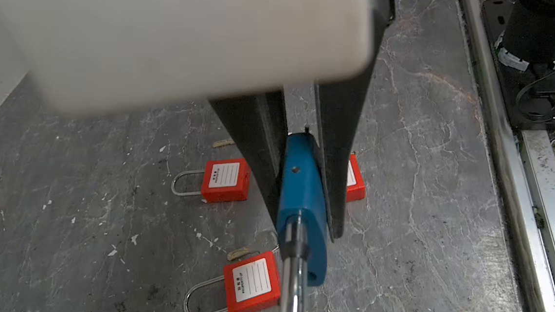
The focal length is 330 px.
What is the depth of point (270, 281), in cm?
27.5
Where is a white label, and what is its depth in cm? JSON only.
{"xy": [251, 276], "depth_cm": 27.9}
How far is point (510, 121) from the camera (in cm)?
33.2
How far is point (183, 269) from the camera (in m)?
0.32
